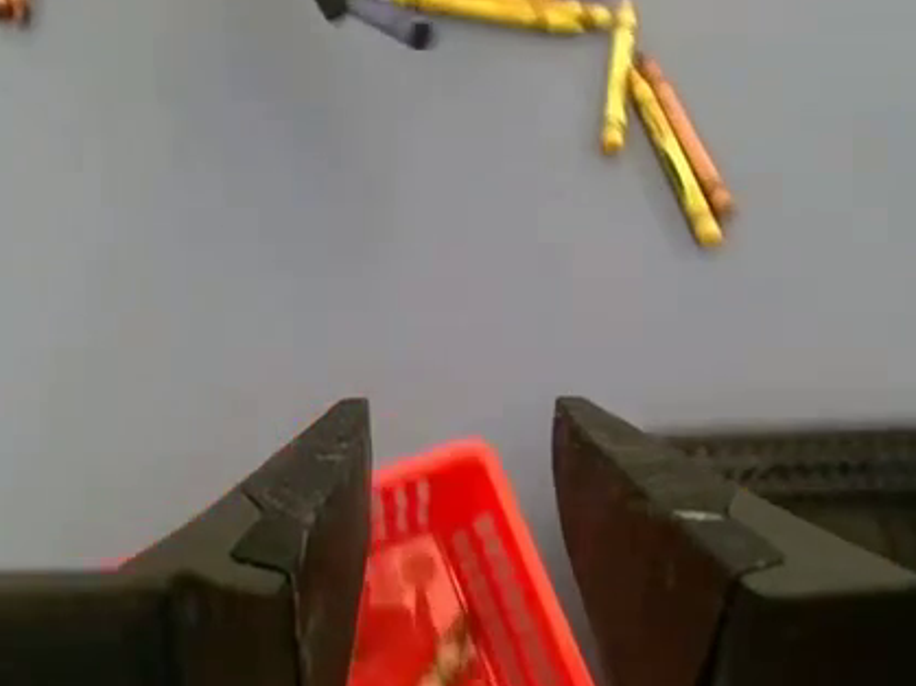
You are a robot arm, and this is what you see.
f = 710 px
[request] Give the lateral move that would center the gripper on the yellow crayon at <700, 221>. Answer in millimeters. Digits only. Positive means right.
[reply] 117
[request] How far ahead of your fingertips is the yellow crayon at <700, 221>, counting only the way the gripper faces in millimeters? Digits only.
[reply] 193
